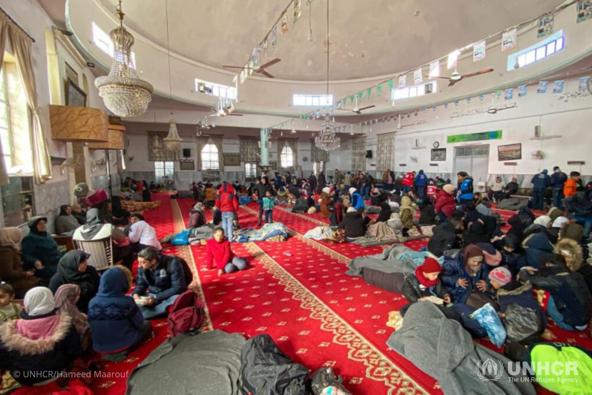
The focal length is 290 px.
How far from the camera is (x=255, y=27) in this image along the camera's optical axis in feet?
40.4

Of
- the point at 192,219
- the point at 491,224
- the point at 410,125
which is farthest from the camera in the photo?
the point at 410,125

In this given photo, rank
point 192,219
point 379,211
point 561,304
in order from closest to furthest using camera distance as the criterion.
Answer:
1. point 561,304
2. point 192,219
3. point 379,211

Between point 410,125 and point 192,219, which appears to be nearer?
point 192,219

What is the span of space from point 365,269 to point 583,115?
10086 millimetres

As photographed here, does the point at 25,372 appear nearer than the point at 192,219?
Yes

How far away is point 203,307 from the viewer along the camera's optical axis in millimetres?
2941

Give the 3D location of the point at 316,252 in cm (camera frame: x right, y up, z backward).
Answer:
(38, -101, -540)

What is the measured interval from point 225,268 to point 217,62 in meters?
12.1

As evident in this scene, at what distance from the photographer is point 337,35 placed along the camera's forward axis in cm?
1309

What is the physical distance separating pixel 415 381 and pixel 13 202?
4.96 meters

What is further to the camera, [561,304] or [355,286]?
[355,286]

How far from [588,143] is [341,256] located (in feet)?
31.3

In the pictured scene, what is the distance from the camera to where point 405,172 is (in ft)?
52.1

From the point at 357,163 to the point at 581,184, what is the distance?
12395 mm

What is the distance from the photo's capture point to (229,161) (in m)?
18.5

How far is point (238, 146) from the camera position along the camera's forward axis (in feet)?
61.6

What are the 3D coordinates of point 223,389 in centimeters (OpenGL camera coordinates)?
(-50, -132, -201)

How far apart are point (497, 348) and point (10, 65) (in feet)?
21.9

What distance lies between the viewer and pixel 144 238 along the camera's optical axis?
4.36m

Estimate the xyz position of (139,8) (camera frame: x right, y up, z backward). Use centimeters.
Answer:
(-527, 637, -983)

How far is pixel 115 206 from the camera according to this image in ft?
23.8

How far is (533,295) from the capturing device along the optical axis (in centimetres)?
298
